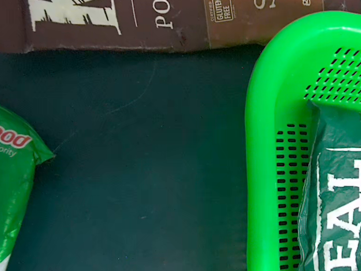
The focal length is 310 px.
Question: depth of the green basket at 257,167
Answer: approximately 16.3 cm

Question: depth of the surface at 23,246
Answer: approximately 24.3 cm

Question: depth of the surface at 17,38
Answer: approximately 24.2 cm

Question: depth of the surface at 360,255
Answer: approximately 22.4 cm

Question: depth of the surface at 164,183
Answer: approximately 25.2 cm

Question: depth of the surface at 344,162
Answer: approximately 22.6 cm

